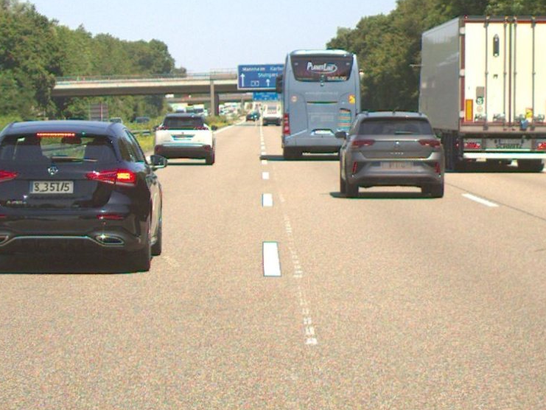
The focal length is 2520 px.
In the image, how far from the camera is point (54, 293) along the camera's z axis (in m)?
21.0

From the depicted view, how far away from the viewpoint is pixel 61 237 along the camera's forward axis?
2173cm

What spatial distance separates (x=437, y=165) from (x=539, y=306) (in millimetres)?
23738

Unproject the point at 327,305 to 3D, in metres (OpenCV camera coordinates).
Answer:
(0.42, 0.78, 19.59)

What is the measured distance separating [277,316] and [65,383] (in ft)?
15.6

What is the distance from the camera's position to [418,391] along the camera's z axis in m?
13.8

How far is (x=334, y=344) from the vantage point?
16566 mm

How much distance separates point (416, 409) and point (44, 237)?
9.15 metres

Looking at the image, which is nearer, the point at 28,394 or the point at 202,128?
the point at 28,394

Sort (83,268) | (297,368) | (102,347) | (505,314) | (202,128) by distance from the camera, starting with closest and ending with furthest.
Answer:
(297,368), (102,347), (505,314), (83,268), (202,128)

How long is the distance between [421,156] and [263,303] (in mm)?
23437

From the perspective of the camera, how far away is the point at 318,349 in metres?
16.3

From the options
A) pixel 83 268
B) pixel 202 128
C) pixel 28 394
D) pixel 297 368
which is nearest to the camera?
pixel 28 394

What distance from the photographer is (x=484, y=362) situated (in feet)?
50.6

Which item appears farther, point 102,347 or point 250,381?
point 102,347

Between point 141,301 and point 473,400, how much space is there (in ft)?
23.3

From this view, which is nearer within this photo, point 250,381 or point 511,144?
point 250,381

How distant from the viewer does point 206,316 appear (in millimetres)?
18656

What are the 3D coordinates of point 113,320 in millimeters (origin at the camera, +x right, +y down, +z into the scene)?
(-1170, 843, 18570)

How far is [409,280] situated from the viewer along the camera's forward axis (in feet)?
74.1

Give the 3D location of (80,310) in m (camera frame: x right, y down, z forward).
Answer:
(-1.47, 0.80, 19.30)

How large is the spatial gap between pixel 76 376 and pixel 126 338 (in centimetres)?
235

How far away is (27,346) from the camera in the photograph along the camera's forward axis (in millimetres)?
16396
